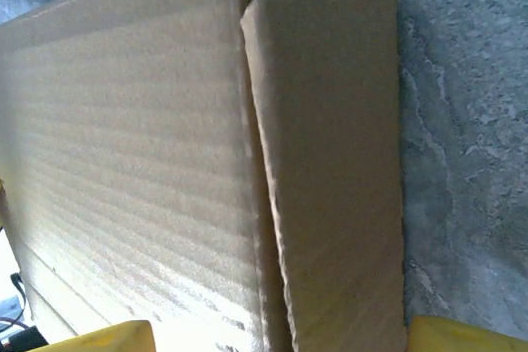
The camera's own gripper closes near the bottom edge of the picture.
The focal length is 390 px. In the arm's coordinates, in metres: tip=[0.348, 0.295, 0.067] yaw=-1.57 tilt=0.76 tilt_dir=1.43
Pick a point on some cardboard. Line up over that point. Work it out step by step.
Cardboard: at (183, 126)
Where the gripper would land: (281, 336)
Gap right in the image ≈ -0.023 m
Gap up in the image ≈ 0.049 m
Image right, in the arm's axes = (cos(yaw), sin(yaw)) = (cos(-1.57), sin(-1.57)) = (0.001, -1.000)
Image up, in the arm's axes = (-sin(yaw), cos(yaw)) = (1.000, 0.001)
Move = gap right * image right + gap up * image up = -0.023 * (0.001, -1.000) + 0.049 * (1.000, 0.001) = (0.049, 0.023) m
Goal = tip + move = (0.348, 0.295) + (0.049, 0.023) = (0.397, 0.318) m
Distance to move = sqrt(0.049^2 + 0.023^2) = 0.054 m
Lined up already (within 0.02 m)? 0.054 >= 0.02, so no
